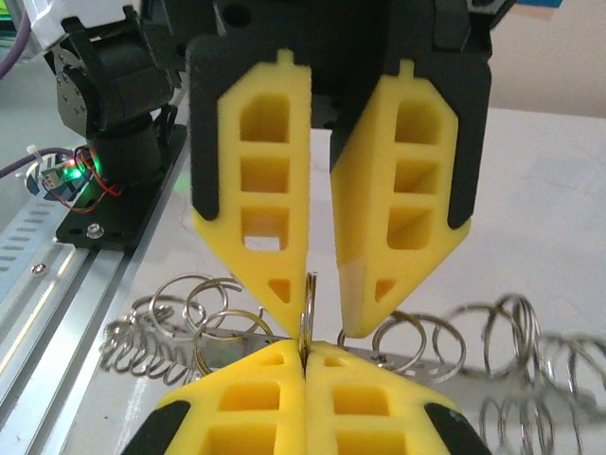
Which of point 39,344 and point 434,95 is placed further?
point 39,344

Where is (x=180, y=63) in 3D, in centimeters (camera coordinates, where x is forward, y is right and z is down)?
(11.1, -3.6, -4.9)

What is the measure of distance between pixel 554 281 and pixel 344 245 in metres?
0.32

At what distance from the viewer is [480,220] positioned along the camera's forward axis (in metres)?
0.39

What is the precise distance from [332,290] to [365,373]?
23.7cm

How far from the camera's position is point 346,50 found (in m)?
0.10

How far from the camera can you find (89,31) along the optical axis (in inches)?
10.38

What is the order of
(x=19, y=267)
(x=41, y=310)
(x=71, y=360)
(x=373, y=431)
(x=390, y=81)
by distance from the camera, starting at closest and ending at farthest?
(x=373, y=431) → (x=390, y=81) → (x=71, y=360) → (x=41, y=310) → (x=19, y=267)

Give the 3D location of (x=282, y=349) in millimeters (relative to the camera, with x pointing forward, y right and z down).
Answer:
(84, -4, 28)

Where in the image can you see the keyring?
[308,298]

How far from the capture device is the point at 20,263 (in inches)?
11.96

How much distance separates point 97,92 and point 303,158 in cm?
26.3

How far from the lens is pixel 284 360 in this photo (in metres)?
0.08

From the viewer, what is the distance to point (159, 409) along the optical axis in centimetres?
6.1

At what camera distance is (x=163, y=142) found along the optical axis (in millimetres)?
413

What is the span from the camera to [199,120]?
7.8cm

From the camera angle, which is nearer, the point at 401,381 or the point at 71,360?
the point at 401,381

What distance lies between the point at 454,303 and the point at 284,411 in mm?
284
